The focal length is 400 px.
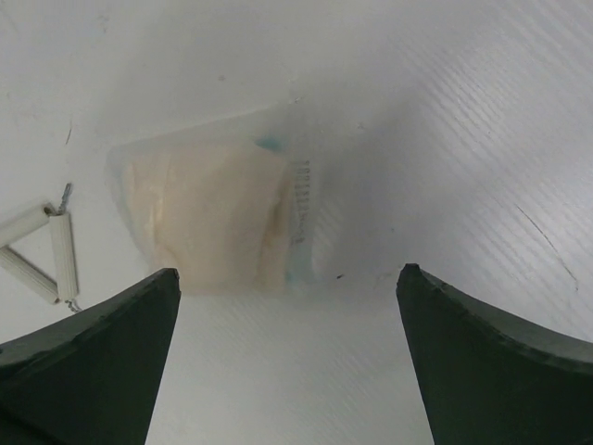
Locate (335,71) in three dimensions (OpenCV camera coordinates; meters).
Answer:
(0.018, -0.069, 0.183)

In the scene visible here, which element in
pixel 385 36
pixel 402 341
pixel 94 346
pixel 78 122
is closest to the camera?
pixel 94 346

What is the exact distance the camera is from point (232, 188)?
206mm

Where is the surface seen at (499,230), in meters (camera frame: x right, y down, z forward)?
(0.092, 0.004, 0.180)

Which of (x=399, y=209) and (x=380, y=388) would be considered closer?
(x=399, y=209)

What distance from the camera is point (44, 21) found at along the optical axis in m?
0.22

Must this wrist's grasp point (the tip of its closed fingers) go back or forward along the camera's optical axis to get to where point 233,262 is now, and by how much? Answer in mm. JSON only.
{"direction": "forward", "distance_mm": 52}

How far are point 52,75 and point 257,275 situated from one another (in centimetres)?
16.2

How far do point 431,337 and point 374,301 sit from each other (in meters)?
0.09

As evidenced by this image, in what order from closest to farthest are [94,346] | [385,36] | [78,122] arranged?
1. [94,346]
2. [385,36]
3. [78,122]

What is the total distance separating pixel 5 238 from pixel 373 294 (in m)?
0.23

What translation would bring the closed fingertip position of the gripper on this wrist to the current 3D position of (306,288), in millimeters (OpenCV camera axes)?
(8, 16, 62)

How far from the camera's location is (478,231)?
0.18 metres

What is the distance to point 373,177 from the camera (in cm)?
18.9

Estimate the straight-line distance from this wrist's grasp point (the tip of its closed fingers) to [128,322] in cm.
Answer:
6.3

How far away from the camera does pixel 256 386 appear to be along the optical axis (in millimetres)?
234

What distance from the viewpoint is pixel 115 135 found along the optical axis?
220mm

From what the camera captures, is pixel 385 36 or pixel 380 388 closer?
pixel 385 36

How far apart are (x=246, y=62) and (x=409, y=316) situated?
0.453ft

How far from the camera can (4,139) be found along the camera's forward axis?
24.1 cm

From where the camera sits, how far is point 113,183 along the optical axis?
0.747ft

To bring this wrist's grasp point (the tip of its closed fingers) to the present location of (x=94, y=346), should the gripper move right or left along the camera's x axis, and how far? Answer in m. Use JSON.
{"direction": "left", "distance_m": 0.040}

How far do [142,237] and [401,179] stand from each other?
0.15 metres

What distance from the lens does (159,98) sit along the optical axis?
0.21m

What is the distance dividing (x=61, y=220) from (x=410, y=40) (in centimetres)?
21.5

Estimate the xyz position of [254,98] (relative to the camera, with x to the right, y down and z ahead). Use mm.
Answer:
(-21, -60, 195)
